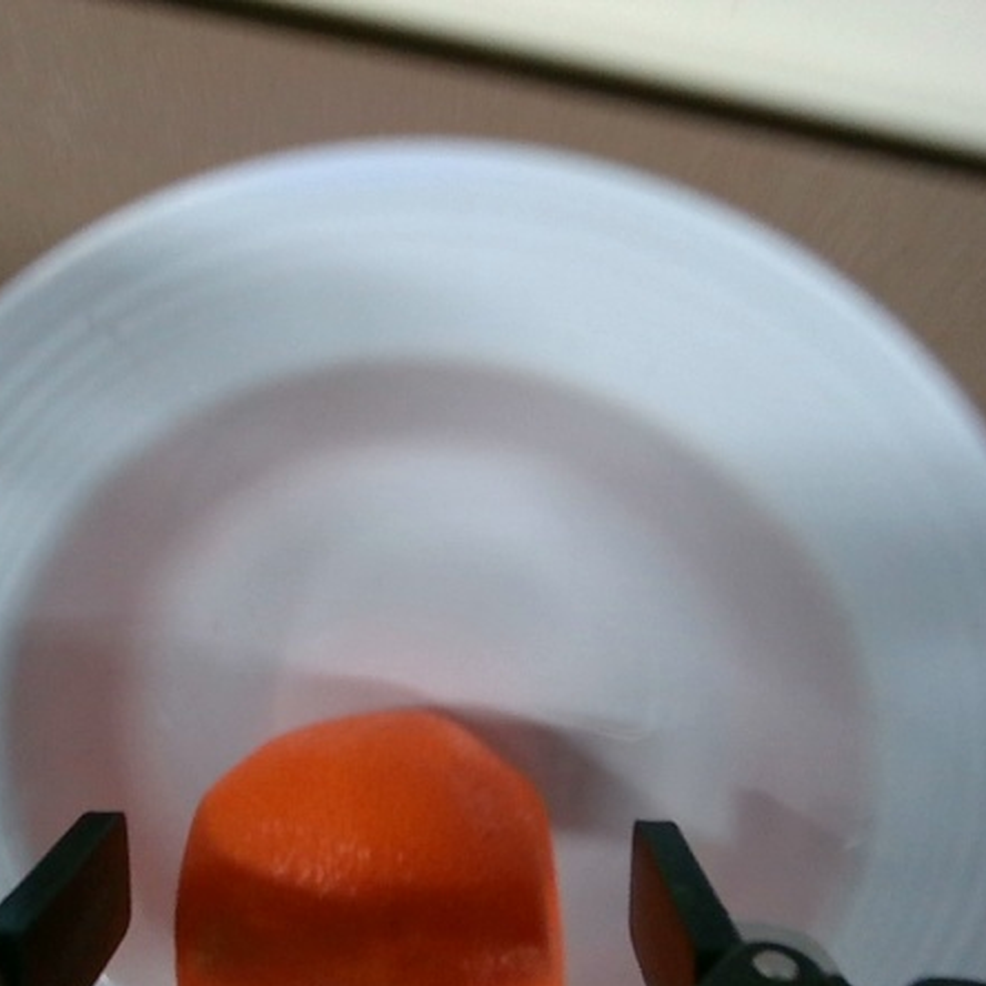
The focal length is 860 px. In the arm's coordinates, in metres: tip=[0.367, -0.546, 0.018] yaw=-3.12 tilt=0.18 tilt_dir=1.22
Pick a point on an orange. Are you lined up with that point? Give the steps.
Orange: pixel (367, 891)
Spot straight below the gripper: (381, 868)
Gap right in the image ~ 0.002 m
Gap up in the image ~ 0.015 m, ignoring height (the point only appears below the landing spot because of the viewpoint)
Image right, in the arm's axes = (cos(yaw), sin(yaw)) = (cos(-3.12), sin(-3.12)) = (-1.000, -0.022)
Image up, in the arm's axes = (-sin(yaw), cos(yaw)) = (0.022, -1.000)
Move = gap right * image right + gap up * image up = 0.002 * (-1.000, -0.022) + 0.015 * (0.022, -1.000) = (-0.002, -0.015) m
Goal = tip + move = (0.367, -0.546) + (-0.002, -0.015) = (0.365, -0.561) m
Length of the move = sqrt((-0.002)**2 + (-0.015)**2) = 0.015 m
Lined up (within 0.02 m)? 0.015 < 0.02, so yes
